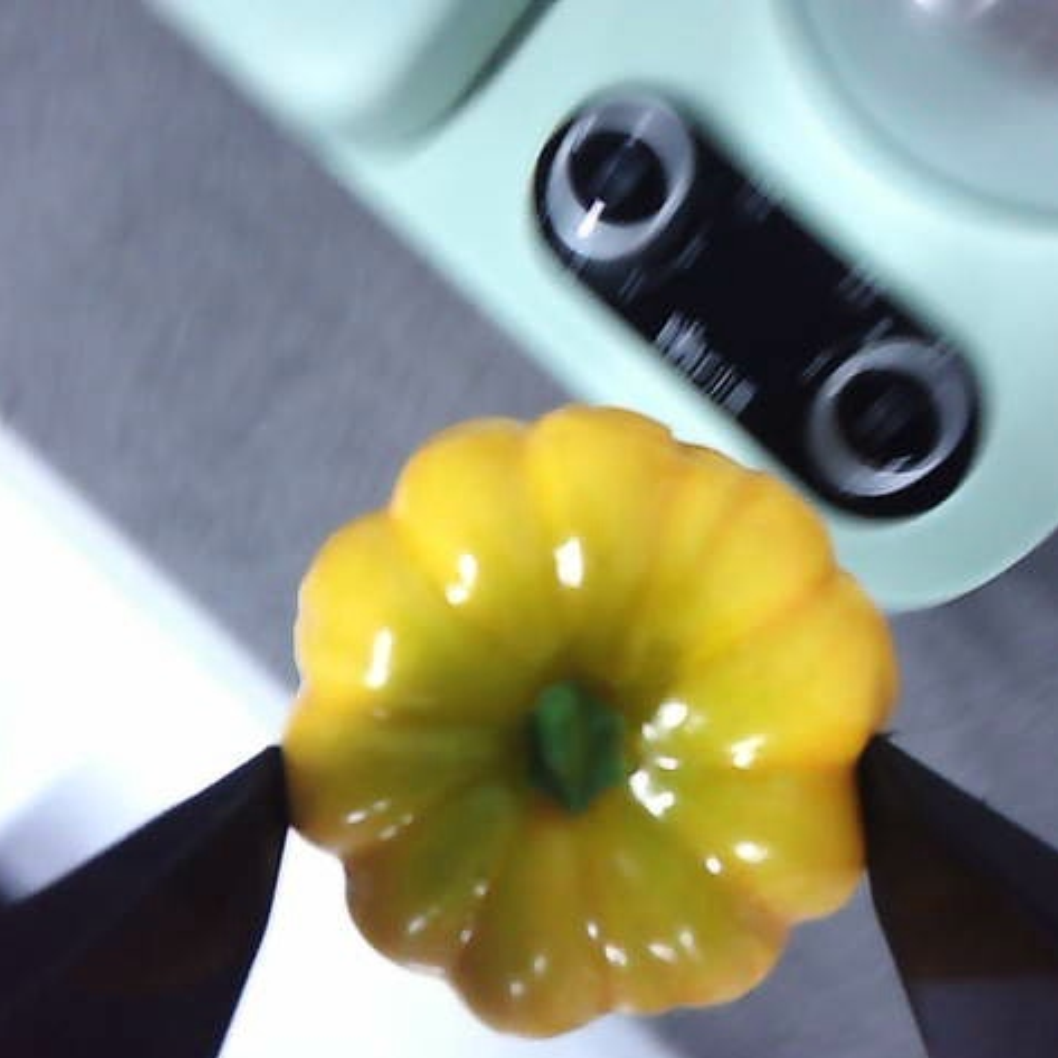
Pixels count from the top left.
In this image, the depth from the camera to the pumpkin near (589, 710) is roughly 11 centimeters.
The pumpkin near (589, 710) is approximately 6 centimeters in width.
